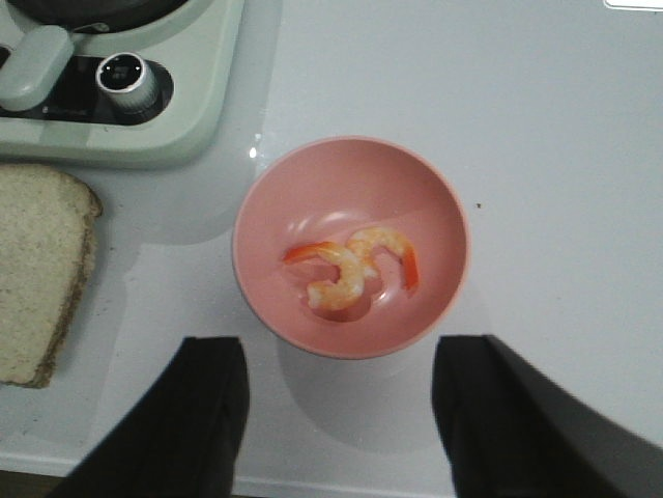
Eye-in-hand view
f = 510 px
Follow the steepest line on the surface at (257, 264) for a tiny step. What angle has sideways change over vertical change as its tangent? ~21°
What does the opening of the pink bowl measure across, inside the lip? ~13 cm
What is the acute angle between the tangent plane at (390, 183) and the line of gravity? ~28°
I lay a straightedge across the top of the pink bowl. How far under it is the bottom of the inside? ~5 cm
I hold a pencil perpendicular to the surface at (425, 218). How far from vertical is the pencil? ~56°
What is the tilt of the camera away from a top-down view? ~21°
